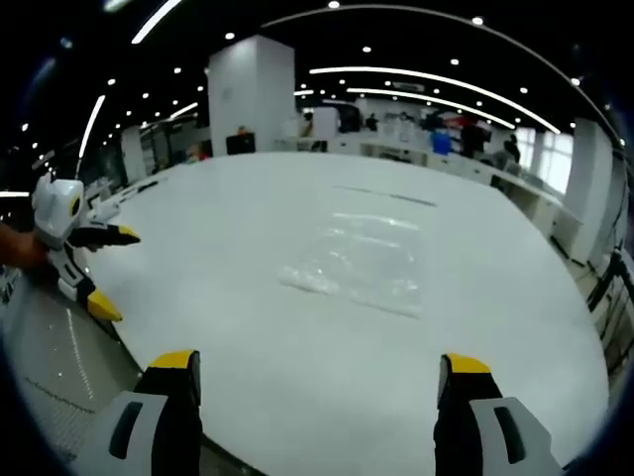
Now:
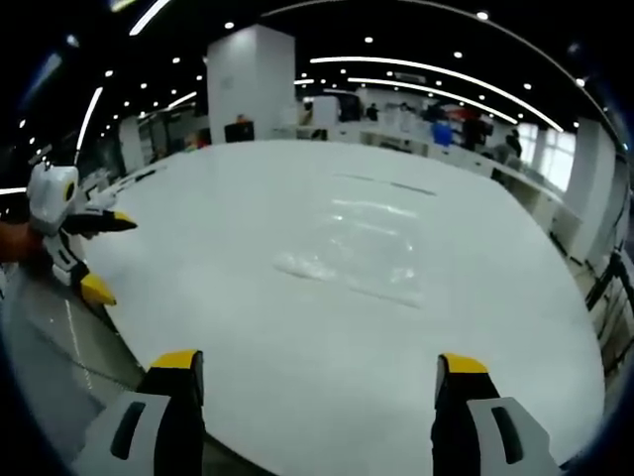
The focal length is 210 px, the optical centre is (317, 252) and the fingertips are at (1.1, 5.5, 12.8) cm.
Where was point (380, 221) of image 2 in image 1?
[382, 233]
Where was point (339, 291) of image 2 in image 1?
[342, 303]
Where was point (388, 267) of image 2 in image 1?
[390, 279]
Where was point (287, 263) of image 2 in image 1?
[292, 277]
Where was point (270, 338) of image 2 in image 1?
[273, 350]
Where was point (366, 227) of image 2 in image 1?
[367, 240]
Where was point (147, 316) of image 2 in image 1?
[148, 328]
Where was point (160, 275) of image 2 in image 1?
[164, 288]
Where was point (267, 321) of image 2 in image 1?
[271, 334]
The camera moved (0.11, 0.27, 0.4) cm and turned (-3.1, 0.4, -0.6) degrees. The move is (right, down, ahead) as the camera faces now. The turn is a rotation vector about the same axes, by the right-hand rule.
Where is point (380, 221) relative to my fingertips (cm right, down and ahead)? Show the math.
Same point in image 1: (382, 233)
Lens distortion: small
Without the rotation = (382, 233) rotated by (3.1, -0.4, 0.6) degrees = (381, 222)
Disparity in x = 381 - 380 = 1 px, too small to triangulate
Estimated depth ~ 34.3 cm
Right of the camera ~ 10.8 cm
Down from the camera ~ -5.2 cm
Offset = (right, down, depth) - fingertips = (10.8, -5.2, 34.3) - (1.1, 5.5, 12.8) = (9.7, -10.7, 21.5) cm
Would closing now pinch that exact spot? no
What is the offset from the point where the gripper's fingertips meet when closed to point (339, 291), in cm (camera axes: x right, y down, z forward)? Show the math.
Same point in image 1: (342, 303)
Lens distortion: small
Without the rotation = (342, 303) rotated by (3.1, -0.4, 0.6) degrees = (340, 291)
Disparity in x = 340 - 339 = 1 px, too small to triangulate
Estimated depth ~ 22.3 cm
Right of the camera = (x - centre x) * depth / focal length = (339 - 317) * 22.3 / 210 = 2.3 cm
Down from the camera = (y - centre y) * depth / focal length = (291 - 252) * 22.3 / 210 = 4.1 cm
Offset = (right, down, depth) - fingertips = (2.3, 4.1, 22.3) - (1.1, 5.5, 12.8) = (1.2, -1.4, 9.5) cm
Would closing now pinch that exact spot? no
